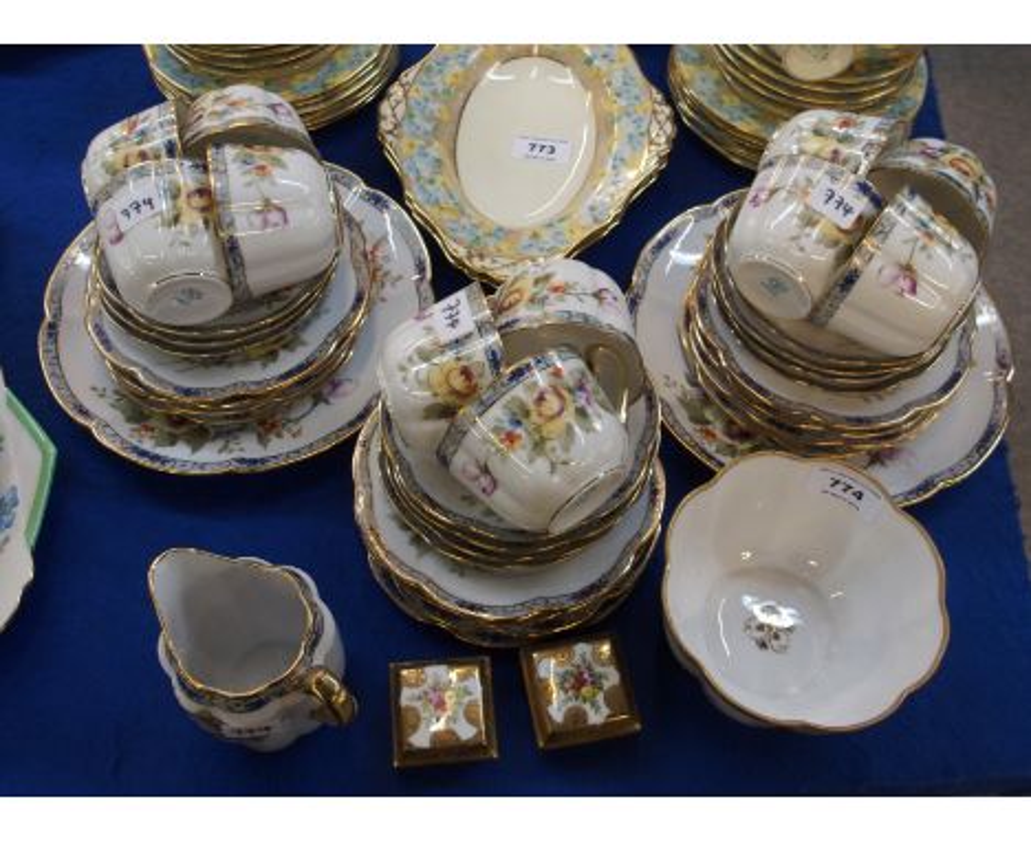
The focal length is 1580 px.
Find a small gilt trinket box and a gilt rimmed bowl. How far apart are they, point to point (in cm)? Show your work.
Small gilt trinket box: pixel (578, 692), depth ≈ 80.0 cm
Gilt rimmed bowl: pixel (802, 595), depth ≈ 85.6 cm
Gap in the image plane ≈ 13.1 cm
Depth gap = 85.6 - 80.0 = 5.6 cm
Straight-line distance = sqrt(gap in the image plane^2 + depth gap^2) = sqrt(13.1^2 + 5.6^2) = 14.2 cm
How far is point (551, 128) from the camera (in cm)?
98.1
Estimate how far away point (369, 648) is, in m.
0.835
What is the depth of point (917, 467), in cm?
86.4
